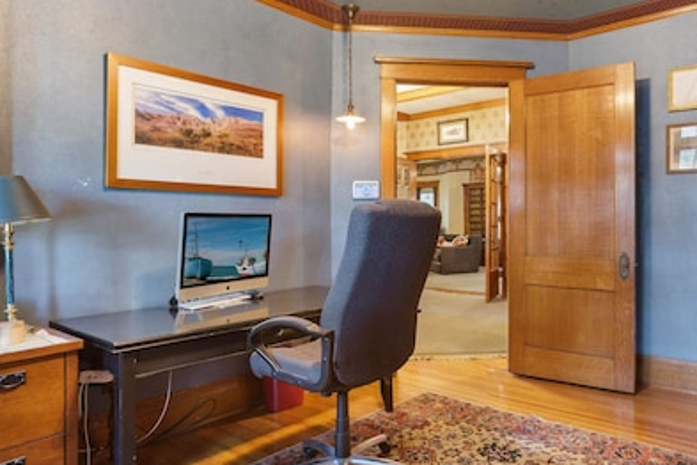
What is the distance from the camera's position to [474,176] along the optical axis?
1168 cm

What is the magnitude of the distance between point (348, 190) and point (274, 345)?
5.05ft

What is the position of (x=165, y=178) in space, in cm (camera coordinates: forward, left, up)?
(279, 96, 30)

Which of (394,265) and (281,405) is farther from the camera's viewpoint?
(281,405)

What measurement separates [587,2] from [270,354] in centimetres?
307

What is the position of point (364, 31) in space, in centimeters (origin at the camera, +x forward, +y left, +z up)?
(363, -14, 150)

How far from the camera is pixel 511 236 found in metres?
3.59

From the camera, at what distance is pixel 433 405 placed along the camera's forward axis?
3.03 m

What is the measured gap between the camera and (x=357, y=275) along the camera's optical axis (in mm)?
1814

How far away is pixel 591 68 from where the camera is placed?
334cm

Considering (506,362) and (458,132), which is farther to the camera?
(458,132)

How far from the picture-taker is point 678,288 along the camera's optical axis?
316 cm

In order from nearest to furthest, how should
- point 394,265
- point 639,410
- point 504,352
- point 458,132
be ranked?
point 394,265 → point 639,410 → point 504,352 → point 458,132

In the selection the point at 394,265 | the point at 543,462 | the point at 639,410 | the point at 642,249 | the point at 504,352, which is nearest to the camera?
the point at 394,265

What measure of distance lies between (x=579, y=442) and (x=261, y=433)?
5.50 ft

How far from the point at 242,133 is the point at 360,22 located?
1310 mm

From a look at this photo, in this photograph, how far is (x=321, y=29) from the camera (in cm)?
356

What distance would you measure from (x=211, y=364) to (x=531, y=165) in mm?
2507

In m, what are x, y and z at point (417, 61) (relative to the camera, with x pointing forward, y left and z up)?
(3.58, -0.53, 1.28)

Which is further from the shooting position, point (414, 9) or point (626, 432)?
point (414, 9)

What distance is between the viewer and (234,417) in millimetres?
3036

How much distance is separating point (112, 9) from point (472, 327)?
4.19 meters

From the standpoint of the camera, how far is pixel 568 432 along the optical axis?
2560 mm
